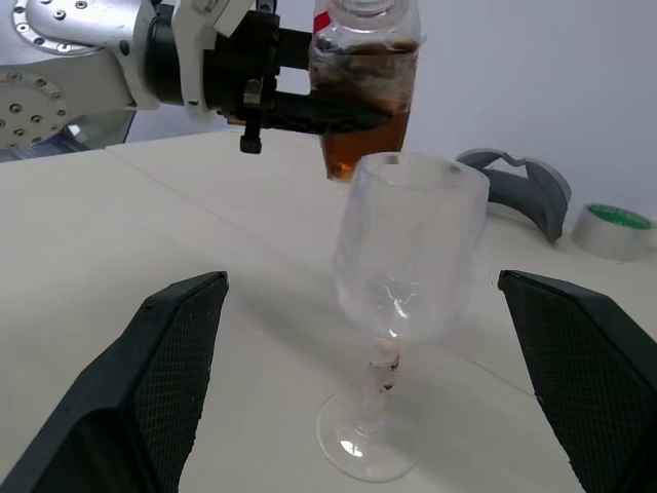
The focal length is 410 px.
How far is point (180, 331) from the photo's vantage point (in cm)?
7.3

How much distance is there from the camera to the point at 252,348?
302 mm

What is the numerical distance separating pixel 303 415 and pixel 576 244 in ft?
1.446

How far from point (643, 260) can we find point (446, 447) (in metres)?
0.427

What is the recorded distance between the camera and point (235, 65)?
0.214 meters

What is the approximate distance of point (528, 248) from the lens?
49.8 centimetres

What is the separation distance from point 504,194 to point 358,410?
1.317 feet

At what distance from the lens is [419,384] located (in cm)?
28.7

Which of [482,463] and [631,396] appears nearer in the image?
[631,396]

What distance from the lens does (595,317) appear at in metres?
0.070

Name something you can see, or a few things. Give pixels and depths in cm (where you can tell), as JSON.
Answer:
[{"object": "bottle", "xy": [363, 78], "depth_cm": 21.5}, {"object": "reddish-brown drink", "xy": [359, 144]}]

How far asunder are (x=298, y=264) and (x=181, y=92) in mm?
222

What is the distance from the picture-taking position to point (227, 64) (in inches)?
8.39

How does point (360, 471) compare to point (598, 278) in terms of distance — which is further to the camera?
point (598, 278)

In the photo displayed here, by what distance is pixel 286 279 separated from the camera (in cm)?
38.6

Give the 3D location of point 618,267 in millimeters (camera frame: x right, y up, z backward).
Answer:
(354, -26, -481)

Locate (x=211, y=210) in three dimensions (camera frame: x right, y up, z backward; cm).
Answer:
(-13.9, 4.5, -50.5)

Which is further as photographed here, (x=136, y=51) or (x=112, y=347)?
(x=136, y=51)
